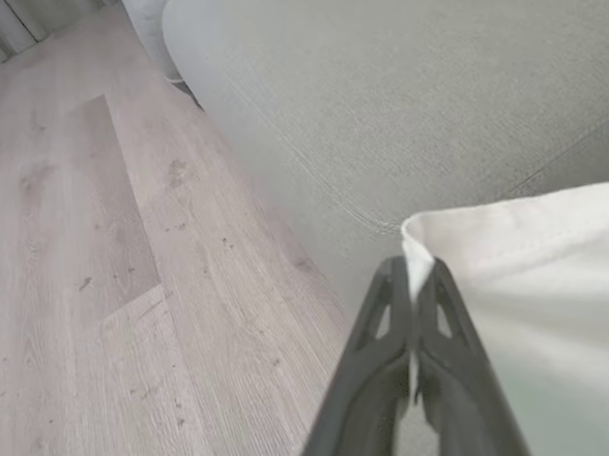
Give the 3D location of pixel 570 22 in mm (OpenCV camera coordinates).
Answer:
(259, -205, 456)

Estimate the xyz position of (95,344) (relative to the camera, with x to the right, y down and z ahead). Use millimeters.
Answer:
(-370, 212, 998)

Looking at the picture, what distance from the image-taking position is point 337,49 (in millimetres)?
604

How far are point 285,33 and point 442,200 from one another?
1.378 ft

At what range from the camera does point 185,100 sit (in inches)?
65.24

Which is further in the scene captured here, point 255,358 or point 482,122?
point 255,358

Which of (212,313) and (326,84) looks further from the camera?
(212,313)

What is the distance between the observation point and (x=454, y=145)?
1.354 ft

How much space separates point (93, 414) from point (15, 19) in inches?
108.93

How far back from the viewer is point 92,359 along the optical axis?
97.3 cm

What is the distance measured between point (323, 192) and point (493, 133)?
16.8 centimetres

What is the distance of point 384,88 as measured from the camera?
502 mm

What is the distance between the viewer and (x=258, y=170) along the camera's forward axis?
694 mm

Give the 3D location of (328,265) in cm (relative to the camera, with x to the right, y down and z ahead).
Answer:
(2.6, 3.8, 51.9)

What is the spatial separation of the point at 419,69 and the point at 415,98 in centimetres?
4.7

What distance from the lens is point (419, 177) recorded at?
41.0 centimetres

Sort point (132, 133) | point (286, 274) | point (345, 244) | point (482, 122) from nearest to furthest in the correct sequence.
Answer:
1. point (482, 122)
2. point (345, 244)
3. point (286, 274)
4. point (132, 133)

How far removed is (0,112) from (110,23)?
74.1cm

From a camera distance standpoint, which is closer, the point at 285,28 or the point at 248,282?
the point at 285,28

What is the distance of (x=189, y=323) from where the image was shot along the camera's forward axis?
3.053 feet

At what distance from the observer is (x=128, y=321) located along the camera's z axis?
100.5cm

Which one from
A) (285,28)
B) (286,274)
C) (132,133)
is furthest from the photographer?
(132,133)

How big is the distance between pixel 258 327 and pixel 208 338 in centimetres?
9.0
